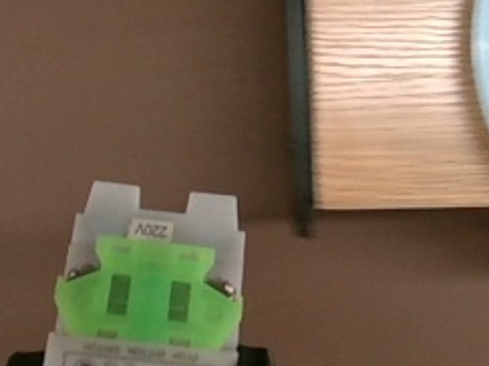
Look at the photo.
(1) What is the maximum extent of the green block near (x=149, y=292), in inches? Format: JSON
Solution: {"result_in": 1.4}
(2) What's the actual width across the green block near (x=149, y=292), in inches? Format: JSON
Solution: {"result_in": 0.7}
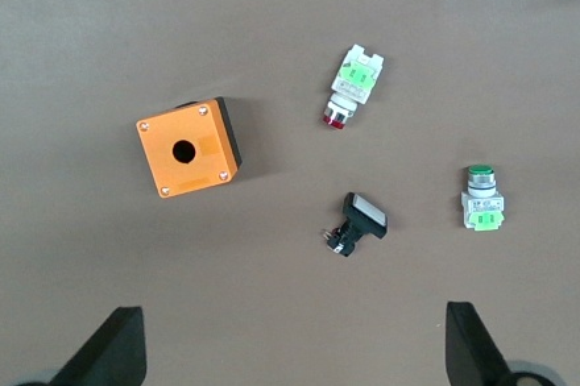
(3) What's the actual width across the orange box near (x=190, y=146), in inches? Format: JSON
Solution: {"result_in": 3.2}
